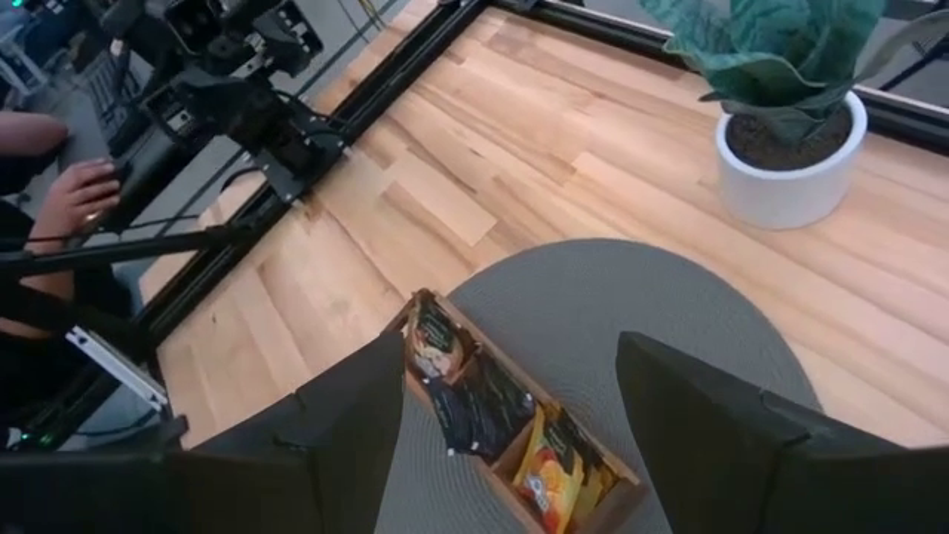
Find the depth of the brown wooden tray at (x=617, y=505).
(A) 31.2 centimeters (B) 65.4 centimeters (C) 137.1 centimeters (D) 287.6 centimeters
(A) 31.2 centimeters
How far up or down in the gripper frame must the TCP shift to be aligned with the brown wooden tray?
(A) down: 19.8 centimeters (B) up: 19.8 centimeters
(A) down: 19.8 centimeters
Relative to the gripper, how far over to the left or right is the brown wooden tray?
(A) right: 8.6 centimeters (B) left: 8.6 centimeters
(A) right: 8.6 centimeters
